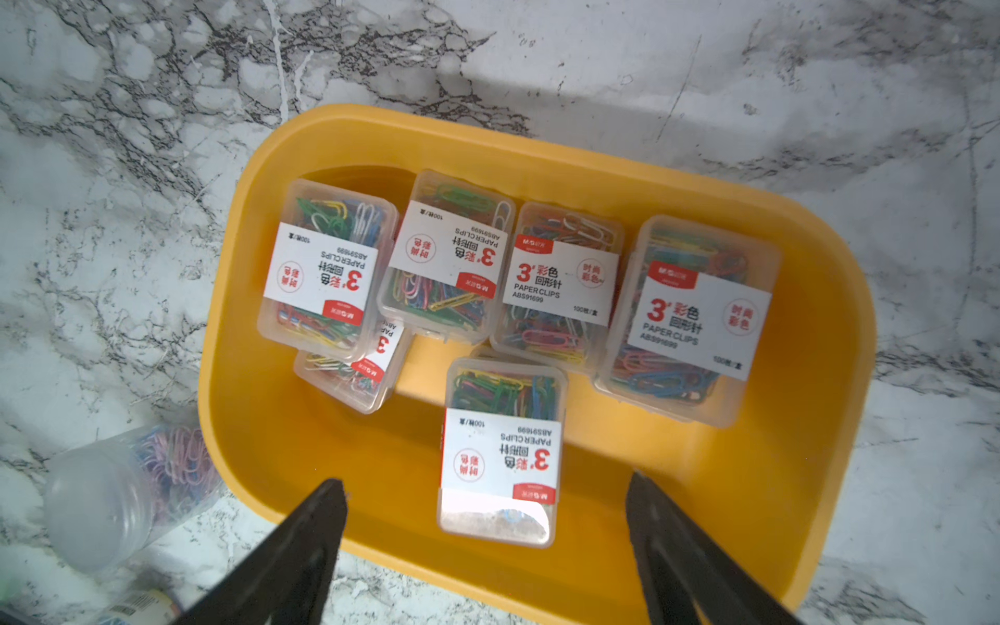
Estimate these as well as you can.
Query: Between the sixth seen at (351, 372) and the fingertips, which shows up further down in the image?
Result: the fingertips
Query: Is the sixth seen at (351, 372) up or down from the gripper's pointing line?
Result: down
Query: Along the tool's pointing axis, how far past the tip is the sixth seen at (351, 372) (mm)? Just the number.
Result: 83
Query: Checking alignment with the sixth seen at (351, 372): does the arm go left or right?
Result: left
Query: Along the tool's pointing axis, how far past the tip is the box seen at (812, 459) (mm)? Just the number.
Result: 30
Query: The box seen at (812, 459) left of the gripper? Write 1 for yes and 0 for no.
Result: 0
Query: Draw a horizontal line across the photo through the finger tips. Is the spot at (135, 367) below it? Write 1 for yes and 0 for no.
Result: 0
